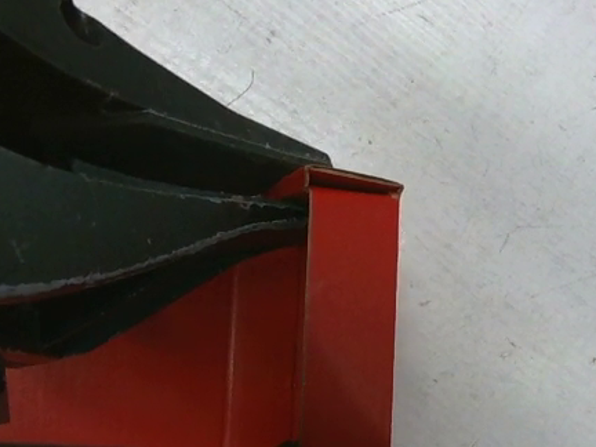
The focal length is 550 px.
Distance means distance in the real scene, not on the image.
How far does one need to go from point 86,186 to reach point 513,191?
15.5cm

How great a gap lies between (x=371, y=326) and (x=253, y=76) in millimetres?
111

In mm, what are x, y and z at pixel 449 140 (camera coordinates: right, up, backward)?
(55, 30, -194)

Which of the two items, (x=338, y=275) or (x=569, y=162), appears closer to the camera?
(x=338, y=275)

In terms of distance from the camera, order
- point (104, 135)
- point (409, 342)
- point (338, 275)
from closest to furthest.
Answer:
point (104, 135), point (338, 275), point (409, 342)

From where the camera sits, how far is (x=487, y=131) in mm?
194

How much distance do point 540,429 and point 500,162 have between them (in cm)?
9.9

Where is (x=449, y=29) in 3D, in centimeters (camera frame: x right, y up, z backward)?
(5.6, 7.1, -19.6)

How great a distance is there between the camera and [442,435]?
7.47 inches

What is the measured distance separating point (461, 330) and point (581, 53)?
4.46 inches

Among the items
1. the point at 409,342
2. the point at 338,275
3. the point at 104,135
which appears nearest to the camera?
the point at 104,135

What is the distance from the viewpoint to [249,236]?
124mm

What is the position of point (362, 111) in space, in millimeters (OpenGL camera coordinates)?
(23, 40, -194)

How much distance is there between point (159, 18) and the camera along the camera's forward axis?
0.196 m

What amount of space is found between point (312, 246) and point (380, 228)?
16mm

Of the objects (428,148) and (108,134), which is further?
(428,148)

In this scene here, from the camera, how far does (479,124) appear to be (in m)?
0.194

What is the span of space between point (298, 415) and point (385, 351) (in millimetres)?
24

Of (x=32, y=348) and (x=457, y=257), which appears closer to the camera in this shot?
(x=32, y=348)

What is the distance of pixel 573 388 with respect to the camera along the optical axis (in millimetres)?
190

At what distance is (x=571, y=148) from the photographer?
194 millimetres

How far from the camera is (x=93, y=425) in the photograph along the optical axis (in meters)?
0.184

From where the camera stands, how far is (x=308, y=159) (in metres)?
0.136
